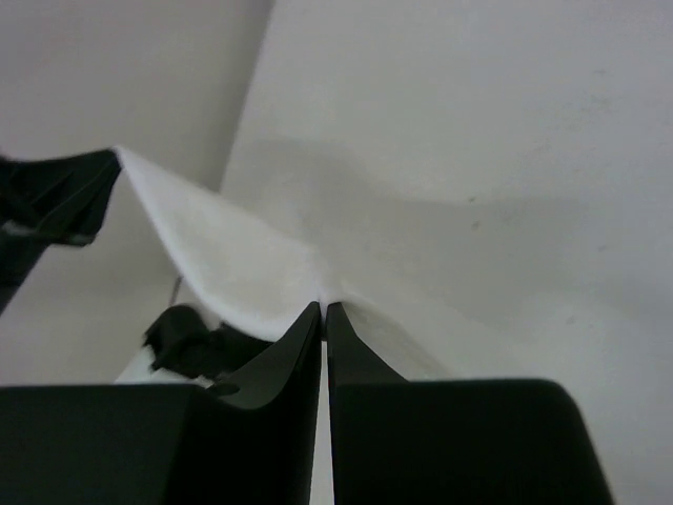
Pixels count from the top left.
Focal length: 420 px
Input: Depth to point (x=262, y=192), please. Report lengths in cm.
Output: 66cm
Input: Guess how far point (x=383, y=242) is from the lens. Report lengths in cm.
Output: 47cm
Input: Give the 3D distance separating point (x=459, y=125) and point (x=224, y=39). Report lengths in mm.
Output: 607mm
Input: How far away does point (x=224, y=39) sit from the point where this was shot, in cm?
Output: 82cm
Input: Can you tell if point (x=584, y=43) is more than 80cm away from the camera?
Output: no
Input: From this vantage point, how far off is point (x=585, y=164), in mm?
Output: 332mm
